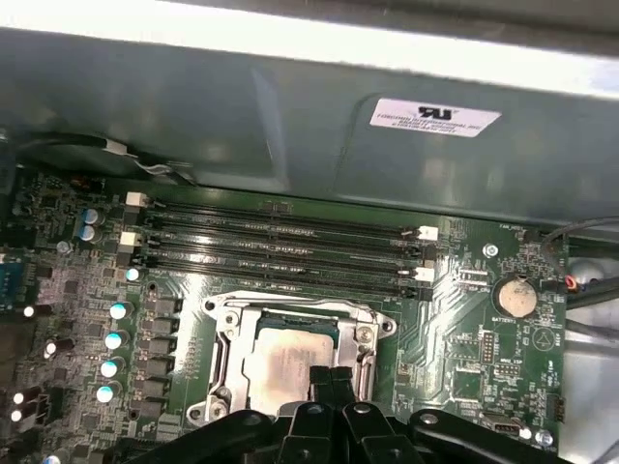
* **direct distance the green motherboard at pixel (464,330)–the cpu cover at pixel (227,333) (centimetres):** 12.5
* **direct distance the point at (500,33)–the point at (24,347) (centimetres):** 23.7
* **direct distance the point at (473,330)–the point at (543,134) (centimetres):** 13.1
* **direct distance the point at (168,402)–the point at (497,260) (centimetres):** 18.9
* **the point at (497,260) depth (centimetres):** 20.7
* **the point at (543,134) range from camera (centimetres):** 10.1
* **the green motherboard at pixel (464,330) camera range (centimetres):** 20.3
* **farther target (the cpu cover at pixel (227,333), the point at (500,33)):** cpu cover at pixel (227,333)
